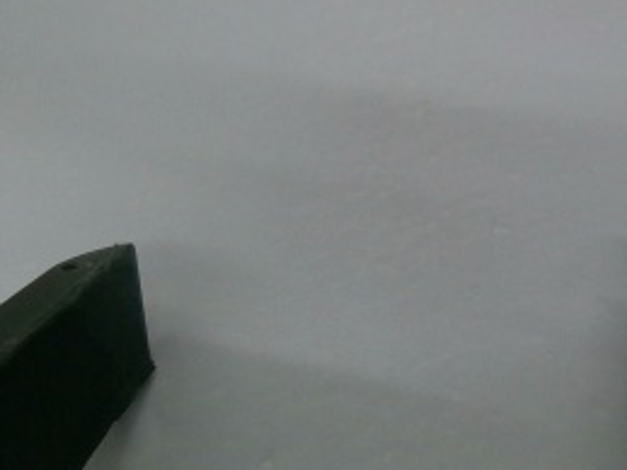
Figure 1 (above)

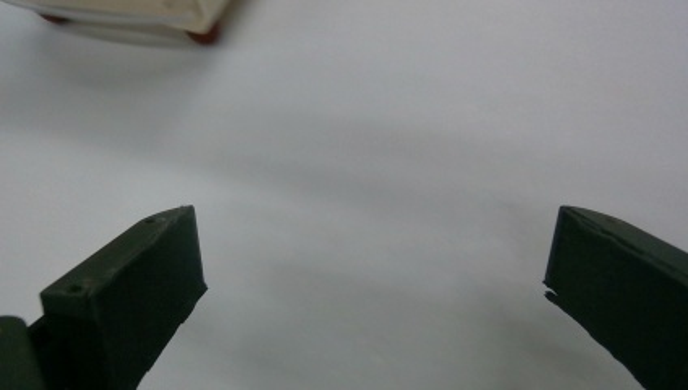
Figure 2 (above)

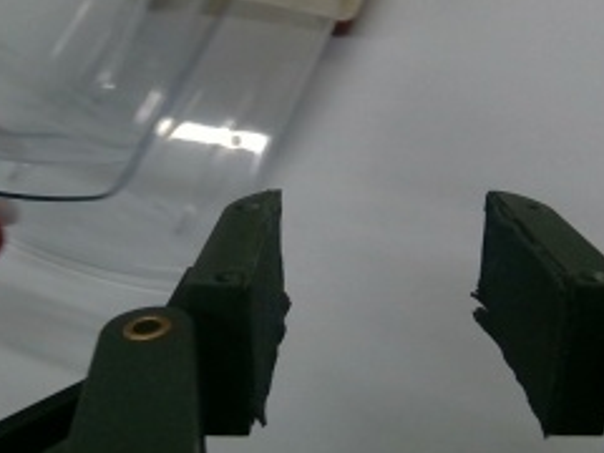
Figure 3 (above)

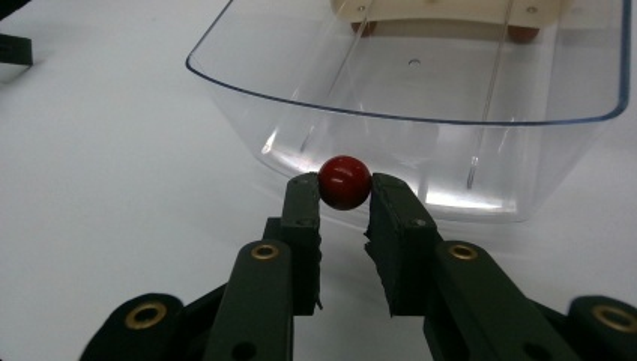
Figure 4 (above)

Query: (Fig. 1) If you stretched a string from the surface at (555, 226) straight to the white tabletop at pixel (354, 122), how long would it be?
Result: 0.056 m
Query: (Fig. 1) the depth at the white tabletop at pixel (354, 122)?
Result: 0.137 m
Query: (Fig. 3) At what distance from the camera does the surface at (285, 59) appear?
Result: 0.230 m
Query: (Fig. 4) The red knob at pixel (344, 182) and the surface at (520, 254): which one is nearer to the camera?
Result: the red knob at pixel (344, 182)
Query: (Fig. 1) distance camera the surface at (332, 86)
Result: 0.142 m
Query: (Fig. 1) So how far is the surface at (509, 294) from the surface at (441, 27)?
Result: 0.080 m
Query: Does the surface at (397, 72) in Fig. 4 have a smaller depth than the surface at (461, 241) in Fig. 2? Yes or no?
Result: no
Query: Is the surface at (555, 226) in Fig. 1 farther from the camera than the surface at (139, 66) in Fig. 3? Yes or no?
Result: no
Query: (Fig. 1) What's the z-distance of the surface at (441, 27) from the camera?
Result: 0.147 m
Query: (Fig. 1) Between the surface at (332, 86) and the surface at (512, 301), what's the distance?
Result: 0.073 m
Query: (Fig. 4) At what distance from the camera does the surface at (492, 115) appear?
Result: 0.159 m
